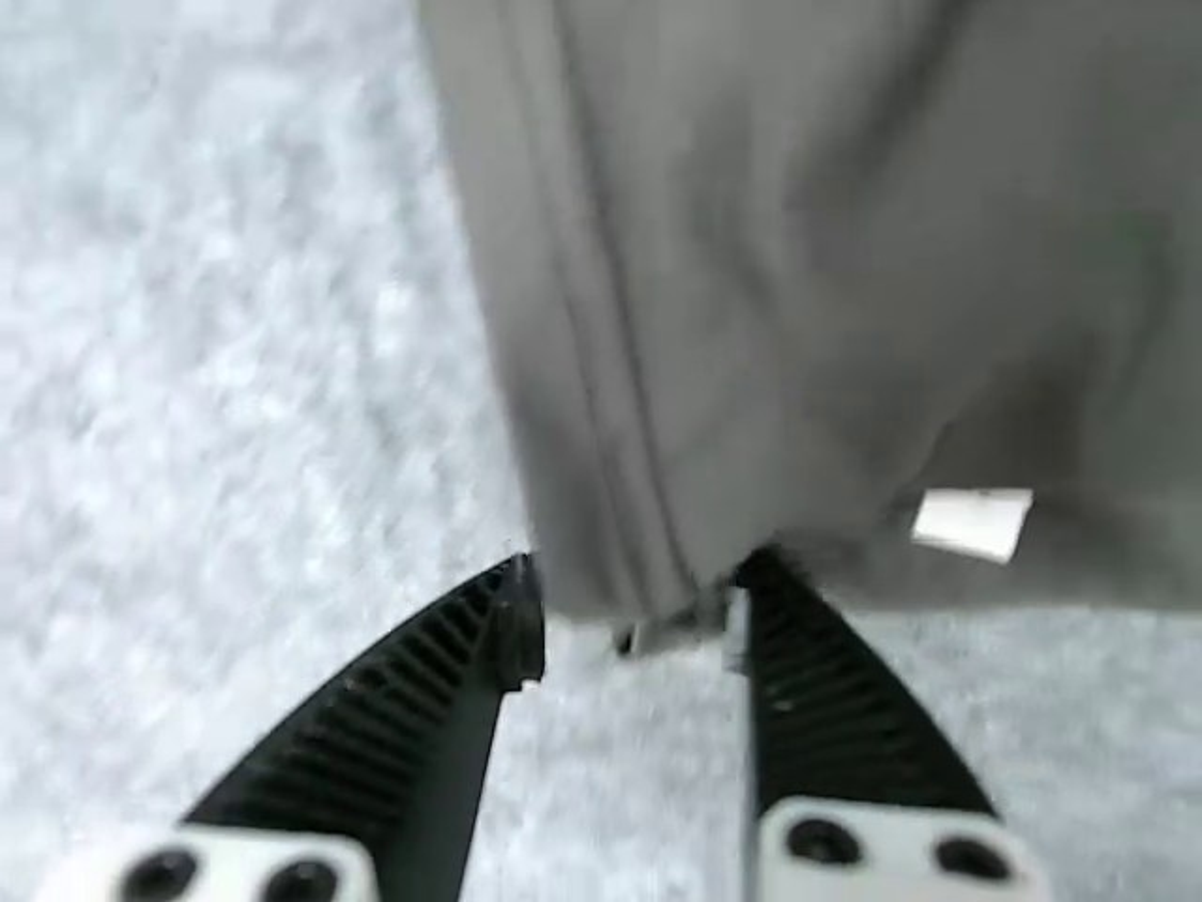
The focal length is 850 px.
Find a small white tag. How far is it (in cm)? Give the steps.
Position in the image: (975, 523)
Edge pixels: (921, 504), (1020, 529)
Span in the image = sqrt((1020 - 921)**2 + (529 - 504)**2) = 102 px
Physical span ~ 1.5 cm
Depth = focal length * physical span / span in the image = 850 * 1.5 / 102 = 12.5 cm
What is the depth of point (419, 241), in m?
0.118
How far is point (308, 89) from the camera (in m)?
0.111
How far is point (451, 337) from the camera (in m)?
0.123
